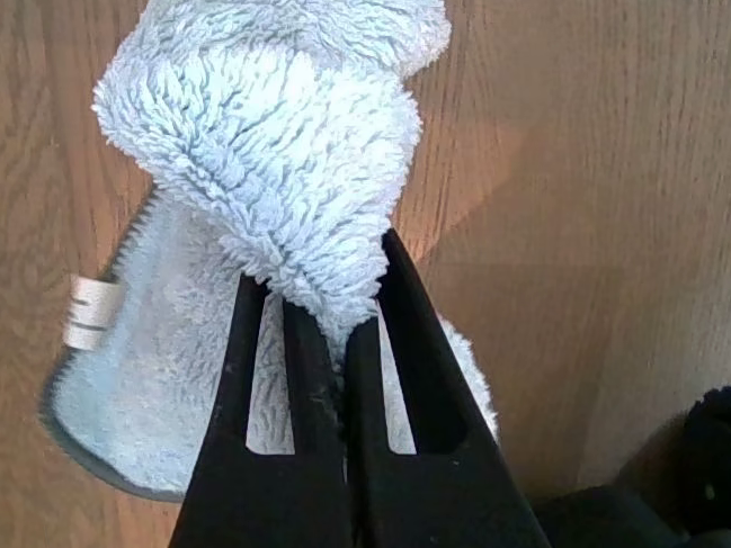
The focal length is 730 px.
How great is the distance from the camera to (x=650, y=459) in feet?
1.942

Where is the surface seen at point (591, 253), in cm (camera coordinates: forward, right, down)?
(51.2, 14.7, -1.4)

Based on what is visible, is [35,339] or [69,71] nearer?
[69,71]

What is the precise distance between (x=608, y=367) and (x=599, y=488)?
0.299ft

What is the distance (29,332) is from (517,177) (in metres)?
0.345

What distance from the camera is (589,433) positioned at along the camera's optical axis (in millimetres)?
576

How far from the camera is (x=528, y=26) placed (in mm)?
445

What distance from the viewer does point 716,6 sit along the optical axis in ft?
1.488

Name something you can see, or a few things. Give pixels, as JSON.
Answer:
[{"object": "cloth", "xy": [270, 110]}, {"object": "small white tag", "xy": [89, 314]}]

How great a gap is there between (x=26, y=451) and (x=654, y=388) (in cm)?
47.0

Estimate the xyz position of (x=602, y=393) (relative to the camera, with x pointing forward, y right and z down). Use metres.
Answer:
(0.561, 0.168, 0.086)

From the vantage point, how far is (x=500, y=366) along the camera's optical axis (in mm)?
544

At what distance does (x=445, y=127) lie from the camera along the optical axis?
1.524 feet

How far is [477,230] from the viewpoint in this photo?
0.496 meters

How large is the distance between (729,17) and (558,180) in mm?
131

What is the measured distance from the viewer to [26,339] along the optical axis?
487 mm

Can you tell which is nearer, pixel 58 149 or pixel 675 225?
pixel 58 149
